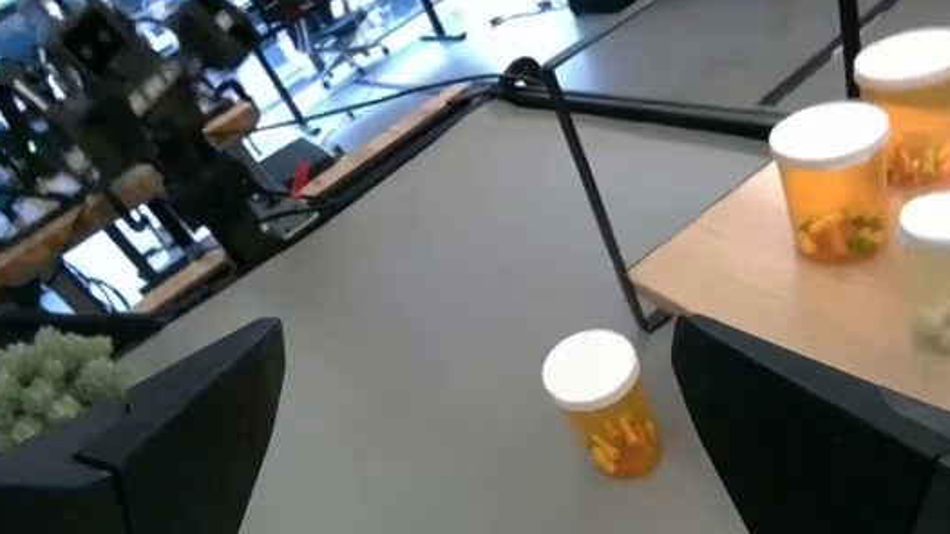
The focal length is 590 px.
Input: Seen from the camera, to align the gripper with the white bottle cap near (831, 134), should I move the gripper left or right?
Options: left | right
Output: right
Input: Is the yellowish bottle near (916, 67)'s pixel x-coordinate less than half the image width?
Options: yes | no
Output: no
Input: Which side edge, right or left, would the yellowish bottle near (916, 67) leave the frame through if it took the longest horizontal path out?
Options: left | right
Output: left
